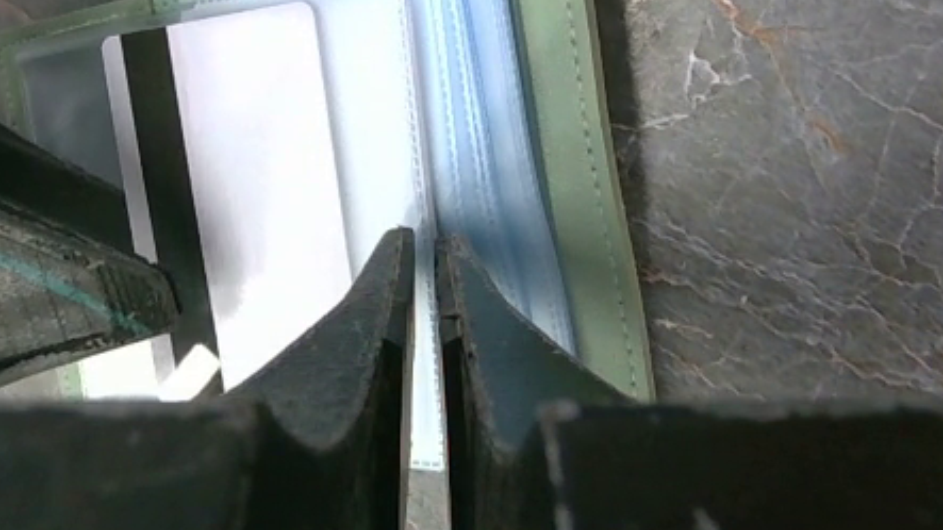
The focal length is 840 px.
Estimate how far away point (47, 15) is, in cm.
21.3
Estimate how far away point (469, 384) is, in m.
0.083
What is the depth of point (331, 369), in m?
0.086
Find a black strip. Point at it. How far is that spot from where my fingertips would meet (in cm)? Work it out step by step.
Where the fingertips would meet: pixel (422, 250), depth: about 14.9 cm
Black strip: pixel (156, 118), depth: about 17.7 cm
Forward = object depth - fingertip depth = 17.7 - 14.9 = 2.8 cm
Right of the fingertips: about -5.7 cm
Down from the fingertips: about -2.5 cm
Total distance = sqrt(forward^2 + right^2 + down^2) = sqrt(2.8^2 + (-5.7)^2 + (-2.5)^2) = 6.8 cm
